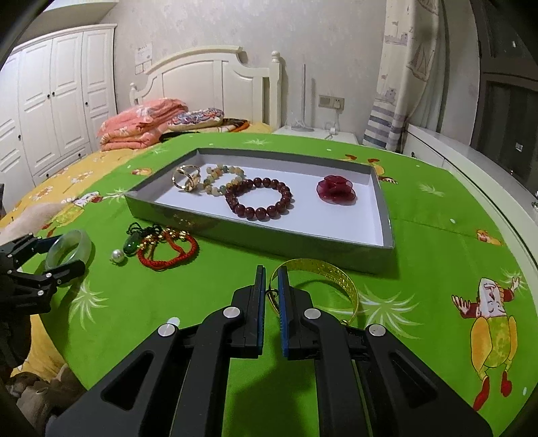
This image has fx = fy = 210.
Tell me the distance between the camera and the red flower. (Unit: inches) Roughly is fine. 9 in.
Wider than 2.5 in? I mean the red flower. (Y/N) N.
